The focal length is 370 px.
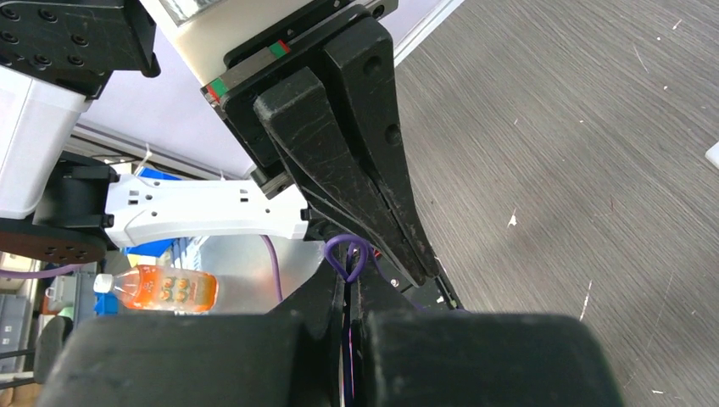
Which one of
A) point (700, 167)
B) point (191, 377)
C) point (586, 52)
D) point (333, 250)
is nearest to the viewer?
point (191, 377)

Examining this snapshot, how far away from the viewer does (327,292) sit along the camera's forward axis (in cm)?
9.2

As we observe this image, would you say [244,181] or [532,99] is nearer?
[244,181]

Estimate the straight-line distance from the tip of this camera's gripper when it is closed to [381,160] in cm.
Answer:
4.0

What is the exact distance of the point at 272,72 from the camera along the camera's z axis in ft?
0.386

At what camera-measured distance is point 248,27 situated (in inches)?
4.70

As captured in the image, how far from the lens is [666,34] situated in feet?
1.188

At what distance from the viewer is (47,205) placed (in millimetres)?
320

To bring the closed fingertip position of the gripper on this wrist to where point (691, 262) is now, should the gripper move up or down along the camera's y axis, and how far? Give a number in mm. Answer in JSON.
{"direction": "down", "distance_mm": 28}

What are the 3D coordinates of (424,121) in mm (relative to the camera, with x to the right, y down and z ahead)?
(99, -124, 526)

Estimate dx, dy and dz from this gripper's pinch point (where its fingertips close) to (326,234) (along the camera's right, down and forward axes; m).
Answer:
(-0.029, 0.012, 0.264)

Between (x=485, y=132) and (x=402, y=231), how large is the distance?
1.118 feet

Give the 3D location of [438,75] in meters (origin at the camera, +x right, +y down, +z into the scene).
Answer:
(0.121, -0.191, 0.529)

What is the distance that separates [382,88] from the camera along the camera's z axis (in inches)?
5.20

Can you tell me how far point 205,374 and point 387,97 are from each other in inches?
4.76

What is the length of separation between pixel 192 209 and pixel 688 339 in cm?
45.4

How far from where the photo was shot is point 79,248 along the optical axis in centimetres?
33.3

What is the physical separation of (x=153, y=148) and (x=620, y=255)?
691 mm

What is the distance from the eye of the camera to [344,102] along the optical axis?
0.426 ft

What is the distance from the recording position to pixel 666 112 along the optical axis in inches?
13.62

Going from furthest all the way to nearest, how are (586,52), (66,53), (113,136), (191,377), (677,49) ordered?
(113,136) > (586,52) > (677,49) > (66,53) > (191,377)

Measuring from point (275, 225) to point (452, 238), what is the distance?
21.4cm

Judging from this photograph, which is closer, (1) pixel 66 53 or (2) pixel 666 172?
(1) pixel 66 53

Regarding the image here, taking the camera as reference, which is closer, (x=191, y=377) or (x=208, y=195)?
(x=191, y=377)

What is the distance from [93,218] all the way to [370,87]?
32.2 cm

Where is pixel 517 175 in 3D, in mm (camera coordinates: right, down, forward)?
(187, -37, 421)

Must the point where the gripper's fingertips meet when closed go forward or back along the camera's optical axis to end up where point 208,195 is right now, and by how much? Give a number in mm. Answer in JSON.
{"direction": "forward", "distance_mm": 227}
